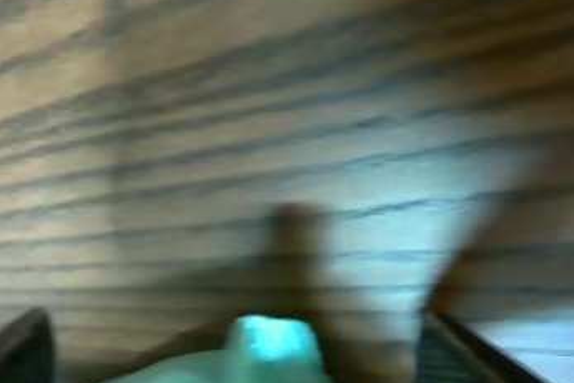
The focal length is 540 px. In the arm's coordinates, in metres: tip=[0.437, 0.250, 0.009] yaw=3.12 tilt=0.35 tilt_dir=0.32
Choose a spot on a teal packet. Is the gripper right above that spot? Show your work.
Teal packet: at (242, 377)
Going straight down, the gripper lands at: (257, 279)
Gap right in the image ~ 0.000 m
Gap up in the image ~ -0.020 m
Image right, in the arm's axes = (cos(yaw), sin(yaw)) = (cos(3.12), sin(3.12)) = (-1.000, 0.022)
Image up, in the arm's axes = (-sin(yaw), cos(yaw)) = (-0.022, -1.000)
Move = gap right * image right + gap up * image up = 0.000 * (-1.000, 0.022) + (-0.020) * (-0.022, -1.000) = (0.000, 0.020) m
New position = tip + move = (0.437, 0.250) + (0.000, 0.020) = (0.437, 0.270) m
Length of the move = sqrt(0.000**2 + 0.020**2) = 0.02000 m
Lined up (within 0.02 m)? 0.02000 >= 0.02, so no
